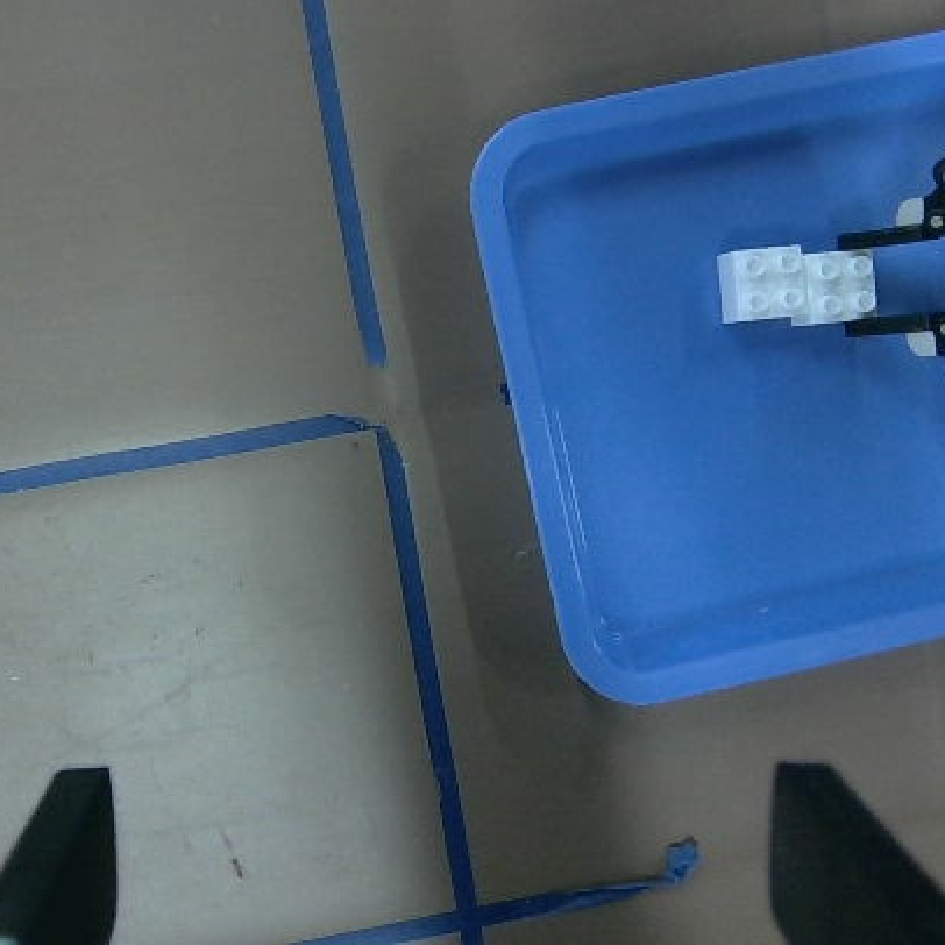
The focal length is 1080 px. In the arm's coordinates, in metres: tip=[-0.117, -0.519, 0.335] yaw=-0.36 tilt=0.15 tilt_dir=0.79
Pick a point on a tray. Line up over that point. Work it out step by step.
Tray: at (711, 548)
Where the gripper would land: (352, 535)
Gap right in the picture ~ 0.168 m
Gap up in the picture ~ -0.009 m
Picture right, in the arm's axes = (cos(yaw), sin(yaw)) = (cos(-0.36), sin(-0.36)) = (0.936, -0.352)
Picture up, in the arm's axes = (-sin(yaw), cos(yaw)) = (0.352, 0.936)
Move = gap right * picture right + gap up * picture up = 0.168 * (0.936, -0.352) + (-0.009) * (0.352, 0.936) = (0.154, -0.068) m
Target = tip + move = (-0.117, -0.519) + (0.154, -0.068) = (0.037, -0.587) m
Distance to move = sqrt(0.154**2 + (-0.068)**2) = 0.168 m
Lined up before moving (within 0.02 m)? 0.168 >= 0.02, so no
